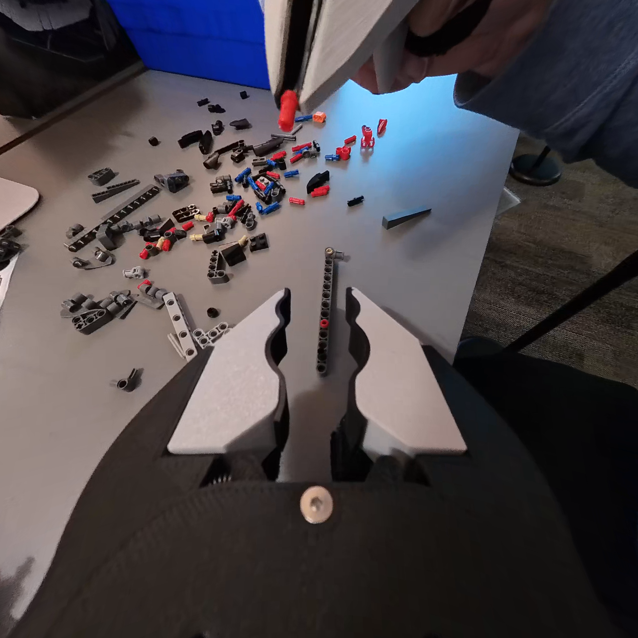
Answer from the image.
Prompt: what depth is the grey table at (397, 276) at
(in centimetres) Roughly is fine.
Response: 21 cm

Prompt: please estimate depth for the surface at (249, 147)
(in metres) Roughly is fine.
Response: 0.31 m

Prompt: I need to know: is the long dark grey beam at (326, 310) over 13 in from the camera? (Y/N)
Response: N

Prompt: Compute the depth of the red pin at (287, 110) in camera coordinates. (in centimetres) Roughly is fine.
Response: 8 cm

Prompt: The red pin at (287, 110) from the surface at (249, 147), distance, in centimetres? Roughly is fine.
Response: 27 cm

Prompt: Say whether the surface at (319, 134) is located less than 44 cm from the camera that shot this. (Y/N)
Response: Y

